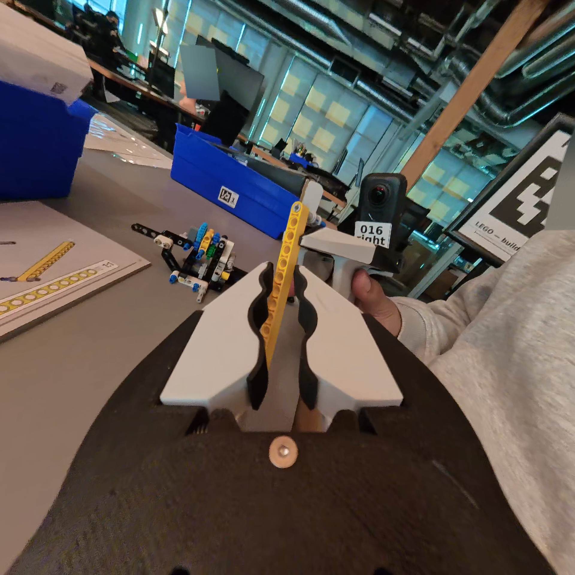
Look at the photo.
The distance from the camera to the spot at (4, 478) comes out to 4 inches.
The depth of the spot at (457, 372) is 9 inches.
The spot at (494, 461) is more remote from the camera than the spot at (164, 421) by 4 inches.
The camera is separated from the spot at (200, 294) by 10 inches.
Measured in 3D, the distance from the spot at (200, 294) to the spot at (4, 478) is 7 inches.
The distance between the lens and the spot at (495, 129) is 129 inches.
